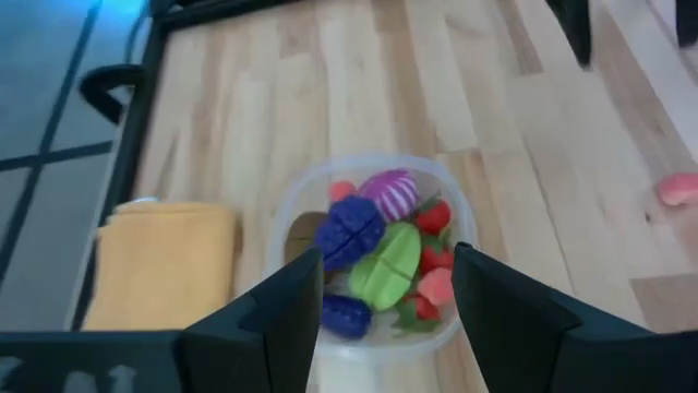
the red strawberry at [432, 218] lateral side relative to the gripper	right
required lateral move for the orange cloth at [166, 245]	left
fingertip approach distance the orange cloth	21.3 cm
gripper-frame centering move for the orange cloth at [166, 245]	left by 19.5 cm, down by 10.4 cm
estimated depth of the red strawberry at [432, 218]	30.4 cm
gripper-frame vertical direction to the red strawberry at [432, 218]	down
